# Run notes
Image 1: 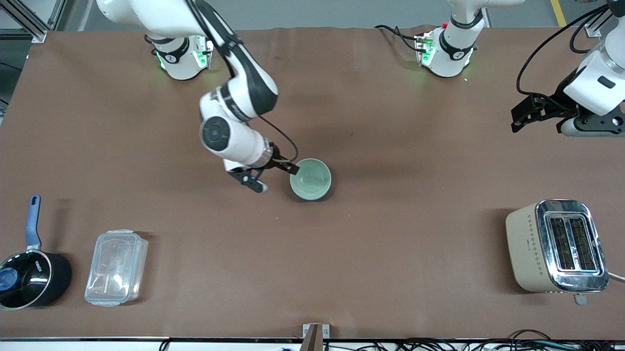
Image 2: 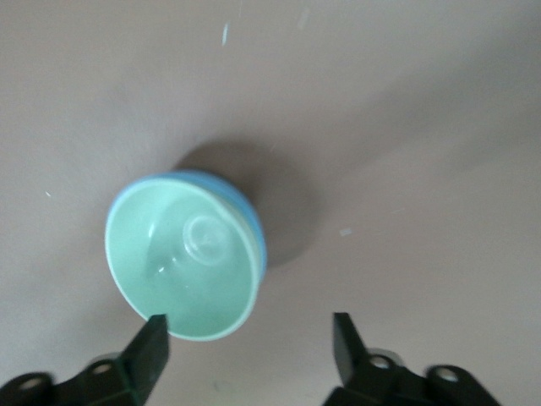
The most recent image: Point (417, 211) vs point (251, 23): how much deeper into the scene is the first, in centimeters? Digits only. 4.2
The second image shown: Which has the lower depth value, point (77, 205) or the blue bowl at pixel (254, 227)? blue bowl at pixel (254, 227)
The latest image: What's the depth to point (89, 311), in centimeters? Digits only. 37.1
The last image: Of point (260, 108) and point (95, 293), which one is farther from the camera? point (95, 293)
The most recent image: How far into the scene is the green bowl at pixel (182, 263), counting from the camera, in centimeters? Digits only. 28.2
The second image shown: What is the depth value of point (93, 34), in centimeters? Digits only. 25.3
